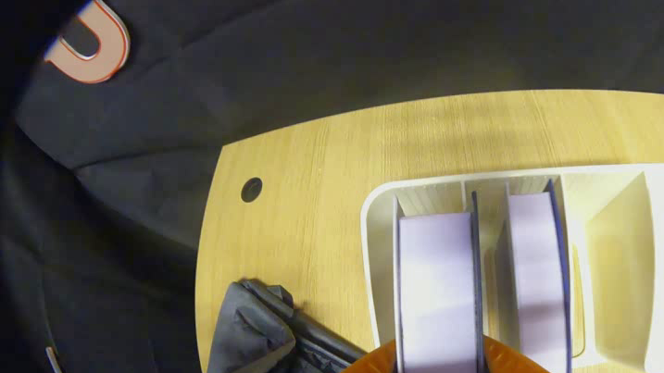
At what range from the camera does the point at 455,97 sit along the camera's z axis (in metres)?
0.472

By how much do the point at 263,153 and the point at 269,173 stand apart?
6.9cm

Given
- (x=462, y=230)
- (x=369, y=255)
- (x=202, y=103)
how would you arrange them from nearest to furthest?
(x=462, y=230)
(x=369, y=255)
(x=202, y=103)

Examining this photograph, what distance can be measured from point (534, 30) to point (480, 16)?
0.079 m

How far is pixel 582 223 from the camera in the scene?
10.23 inches

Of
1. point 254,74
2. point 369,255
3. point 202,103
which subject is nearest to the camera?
point 369,255

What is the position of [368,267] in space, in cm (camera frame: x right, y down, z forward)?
(2.8, 7.5, 23.3)

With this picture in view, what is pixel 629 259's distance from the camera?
161mm

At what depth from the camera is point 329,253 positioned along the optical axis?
0.437 meters

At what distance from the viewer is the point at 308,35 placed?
1.131 ft

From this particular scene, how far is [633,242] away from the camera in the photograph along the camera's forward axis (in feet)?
0.506

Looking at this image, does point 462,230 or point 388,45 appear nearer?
point 462,230

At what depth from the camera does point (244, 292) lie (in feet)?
1.395

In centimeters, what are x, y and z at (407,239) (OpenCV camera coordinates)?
(3.3, 2.7, 12.6)

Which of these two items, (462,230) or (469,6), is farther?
(469,6)

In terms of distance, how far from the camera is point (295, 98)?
1.665ft

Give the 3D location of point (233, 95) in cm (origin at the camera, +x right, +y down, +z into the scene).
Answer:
(-18.4, -18.0, 48.5)

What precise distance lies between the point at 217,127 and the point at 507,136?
556 mm

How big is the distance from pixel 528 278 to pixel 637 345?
0.596 feet

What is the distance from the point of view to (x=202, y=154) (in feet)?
2.341

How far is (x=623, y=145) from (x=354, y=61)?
1.476 ft

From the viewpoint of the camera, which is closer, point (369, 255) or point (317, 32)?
point (369, 255)

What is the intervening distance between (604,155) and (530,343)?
400mm
